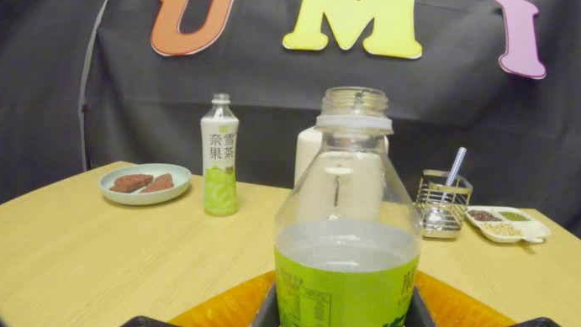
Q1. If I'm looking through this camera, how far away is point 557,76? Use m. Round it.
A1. 0.41 m

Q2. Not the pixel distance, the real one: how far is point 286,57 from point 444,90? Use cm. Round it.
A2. 39 cm

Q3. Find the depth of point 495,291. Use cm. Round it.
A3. 23 cm

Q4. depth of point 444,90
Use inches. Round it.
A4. 21 in

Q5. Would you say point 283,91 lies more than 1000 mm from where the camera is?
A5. no

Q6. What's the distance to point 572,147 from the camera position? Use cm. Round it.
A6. 43 cm

